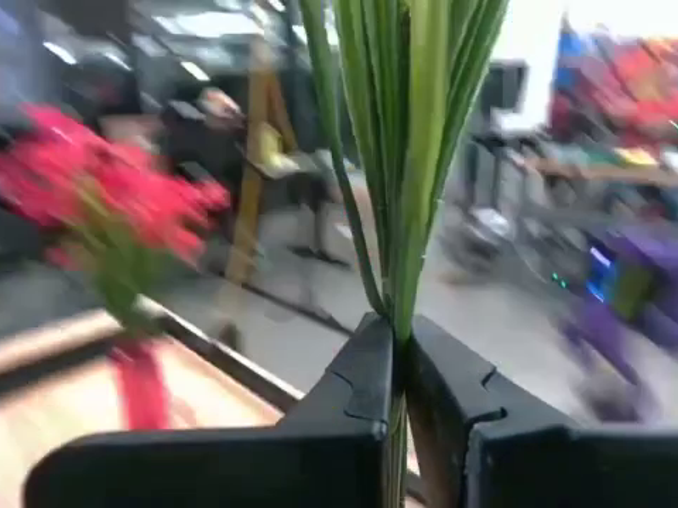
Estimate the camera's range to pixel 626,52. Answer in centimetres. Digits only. 283.3
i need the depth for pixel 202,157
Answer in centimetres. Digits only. 238.4
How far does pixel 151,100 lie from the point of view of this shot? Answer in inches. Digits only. 127.3
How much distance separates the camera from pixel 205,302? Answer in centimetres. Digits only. 298.9
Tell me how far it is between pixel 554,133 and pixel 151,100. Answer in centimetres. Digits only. 282.1
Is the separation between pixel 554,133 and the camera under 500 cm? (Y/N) Y
